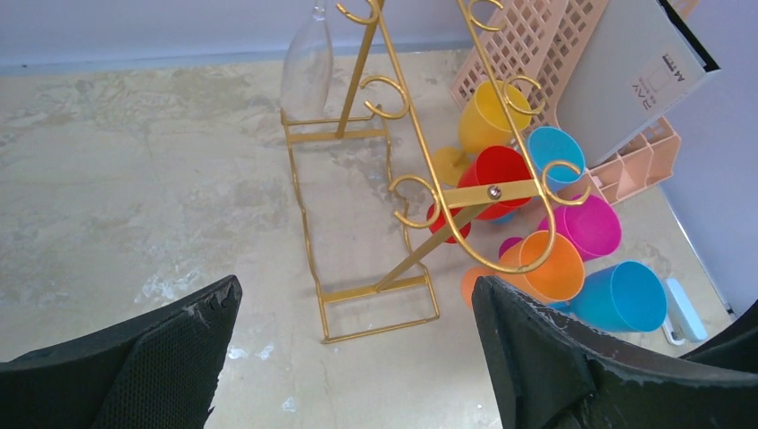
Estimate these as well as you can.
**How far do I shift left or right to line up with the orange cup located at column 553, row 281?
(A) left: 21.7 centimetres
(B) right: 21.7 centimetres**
(B) right: 21.7 centimetres

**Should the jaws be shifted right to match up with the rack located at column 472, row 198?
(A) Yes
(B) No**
(A) Yes

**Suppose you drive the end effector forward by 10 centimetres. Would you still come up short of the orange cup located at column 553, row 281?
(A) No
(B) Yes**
(B) Yes

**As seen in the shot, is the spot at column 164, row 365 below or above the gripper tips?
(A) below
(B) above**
(A) below

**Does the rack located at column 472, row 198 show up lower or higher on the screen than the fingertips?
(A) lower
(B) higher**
(B) higher

